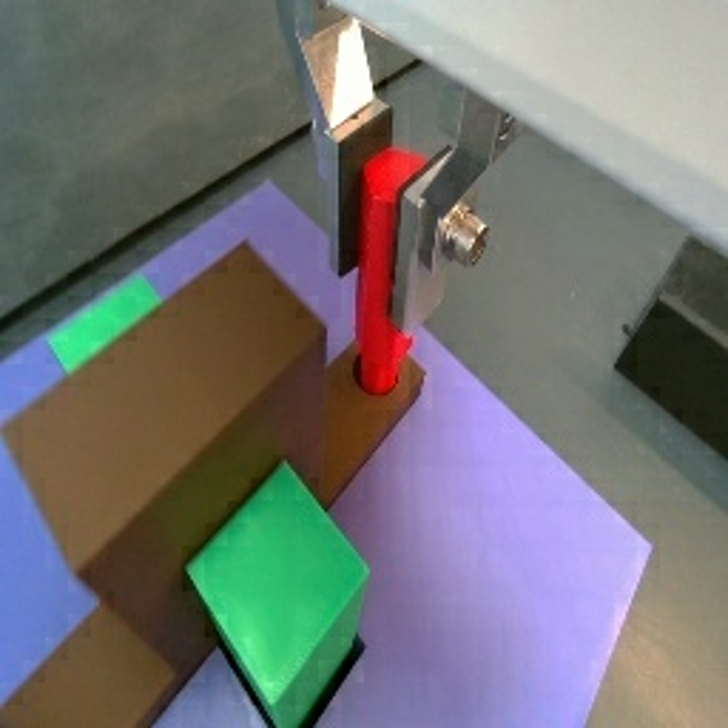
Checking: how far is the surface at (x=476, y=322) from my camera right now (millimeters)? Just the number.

292

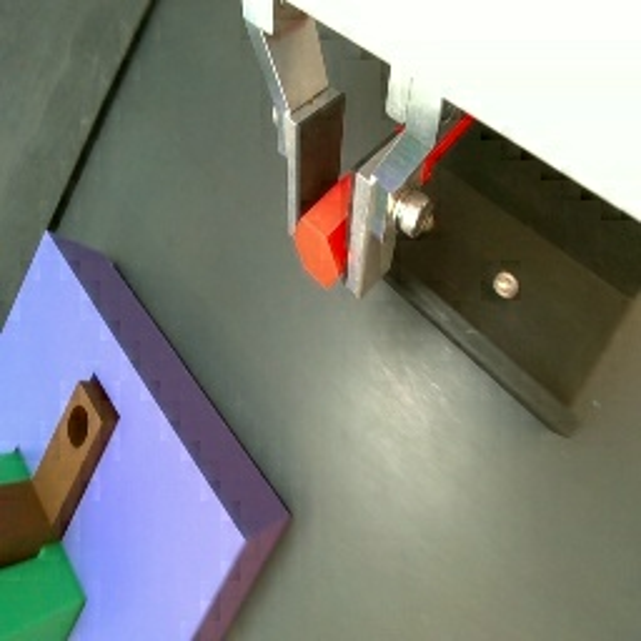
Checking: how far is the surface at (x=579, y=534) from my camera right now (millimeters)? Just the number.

182

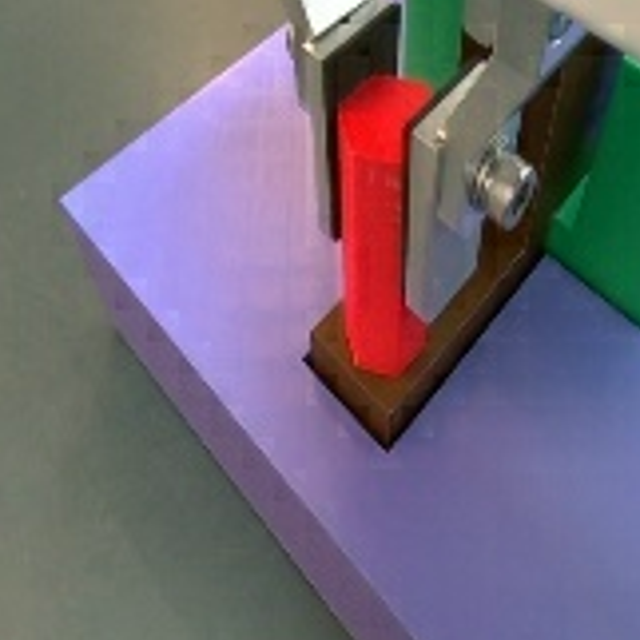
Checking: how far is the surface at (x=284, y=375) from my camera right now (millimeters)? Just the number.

178

